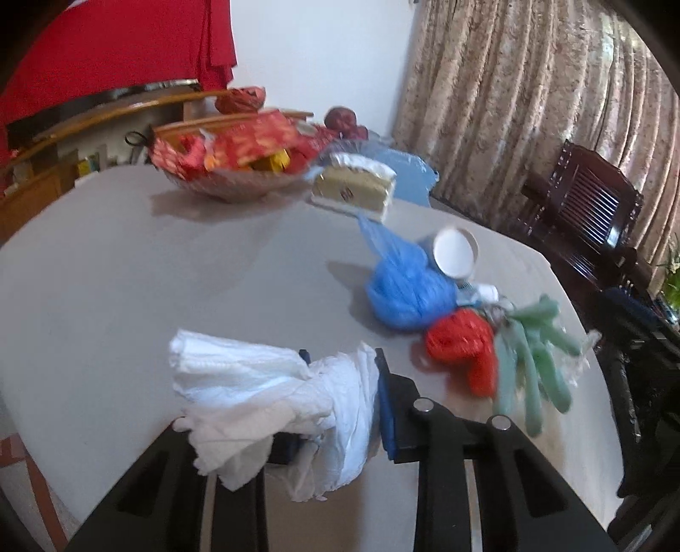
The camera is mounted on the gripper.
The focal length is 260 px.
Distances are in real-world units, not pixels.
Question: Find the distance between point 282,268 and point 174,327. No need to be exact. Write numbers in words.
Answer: Thirteen centimetres

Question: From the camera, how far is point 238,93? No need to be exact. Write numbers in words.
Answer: Ninety centimetres

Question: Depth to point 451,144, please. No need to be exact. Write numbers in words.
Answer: One hundred seventy-seven centimetres

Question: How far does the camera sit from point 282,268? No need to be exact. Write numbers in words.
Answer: Twenty-seven centimetres

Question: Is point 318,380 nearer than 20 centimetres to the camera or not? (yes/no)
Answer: Yes

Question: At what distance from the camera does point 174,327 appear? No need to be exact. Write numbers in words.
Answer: Nineteen centimetres

